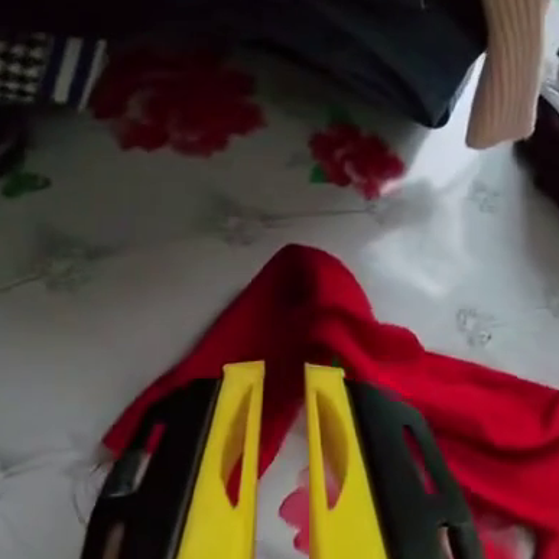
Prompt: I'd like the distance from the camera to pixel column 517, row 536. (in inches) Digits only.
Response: 11.3

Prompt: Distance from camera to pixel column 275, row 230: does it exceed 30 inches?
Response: No.

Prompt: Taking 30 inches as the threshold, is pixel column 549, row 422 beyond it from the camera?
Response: No.

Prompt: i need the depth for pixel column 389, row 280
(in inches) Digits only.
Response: 14.2

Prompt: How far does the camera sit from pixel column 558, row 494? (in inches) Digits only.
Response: 12.0

